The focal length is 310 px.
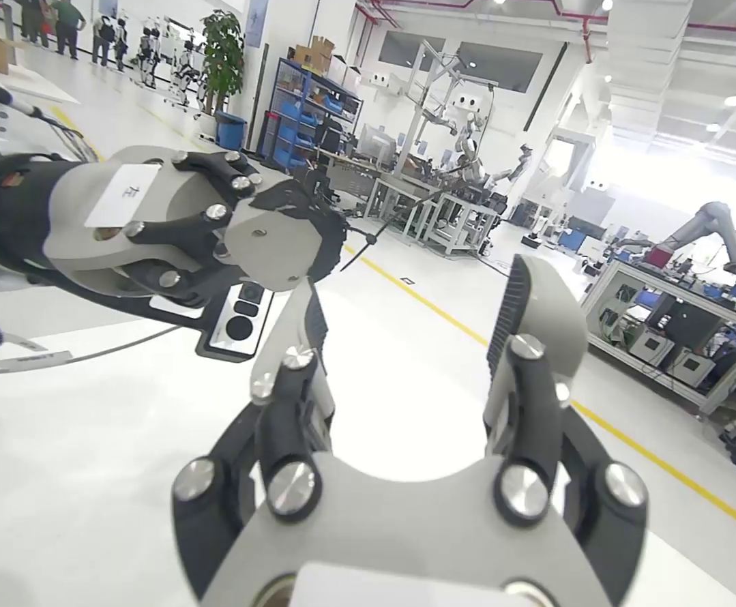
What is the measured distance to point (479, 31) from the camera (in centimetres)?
526.4

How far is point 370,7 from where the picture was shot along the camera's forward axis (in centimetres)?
620.0

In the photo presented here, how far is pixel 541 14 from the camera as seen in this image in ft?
14.591

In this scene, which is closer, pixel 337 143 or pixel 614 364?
pixel 614 364

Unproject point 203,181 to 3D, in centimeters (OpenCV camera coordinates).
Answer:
(-8.2, -6.3, 16.2)

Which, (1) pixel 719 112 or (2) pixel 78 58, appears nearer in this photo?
(1) pixel 719 112

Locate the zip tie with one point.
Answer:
(359, 254)

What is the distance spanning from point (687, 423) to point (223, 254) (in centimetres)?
346.1

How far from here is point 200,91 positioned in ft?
17.063

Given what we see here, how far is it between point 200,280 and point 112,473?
30.6 cm

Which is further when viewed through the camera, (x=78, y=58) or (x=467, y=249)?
(x=78, y=58)

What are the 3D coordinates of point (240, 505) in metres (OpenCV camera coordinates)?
(-0.026, 0.042, 0.074)

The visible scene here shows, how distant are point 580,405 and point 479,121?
11.999 feet

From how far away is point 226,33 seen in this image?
460.8 centimetres

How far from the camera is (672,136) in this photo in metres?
4.602

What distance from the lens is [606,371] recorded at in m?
2.546

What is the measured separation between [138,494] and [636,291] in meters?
3.533

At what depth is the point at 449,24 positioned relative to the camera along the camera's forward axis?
5.543 m
